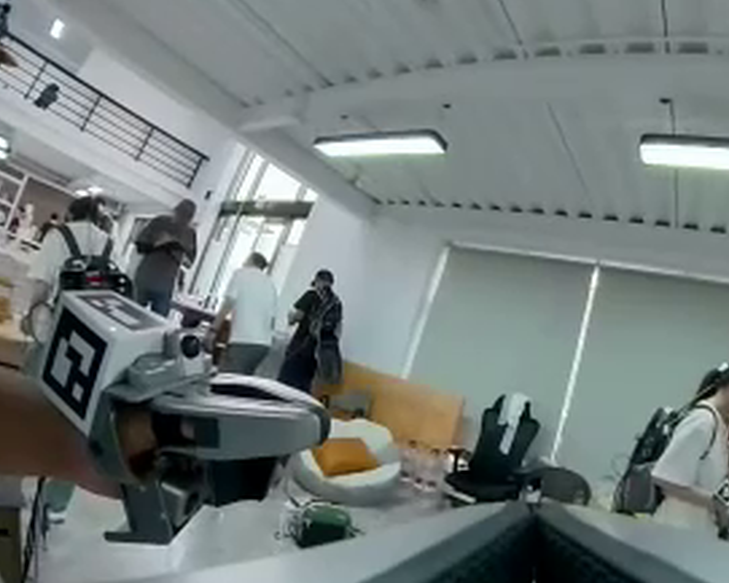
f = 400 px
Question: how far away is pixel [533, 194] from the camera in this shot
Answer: 3.244 m

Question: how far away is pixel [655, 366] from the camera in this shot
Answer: 2.690 m

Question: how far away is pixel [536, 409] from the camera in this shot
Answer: 3.310 m

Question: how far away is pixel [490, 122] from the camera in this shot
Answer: 2.516 m

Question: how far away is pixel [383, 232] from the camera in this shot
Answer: 4.846 m

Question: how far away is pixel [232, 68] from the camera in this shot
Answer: 3.105 m

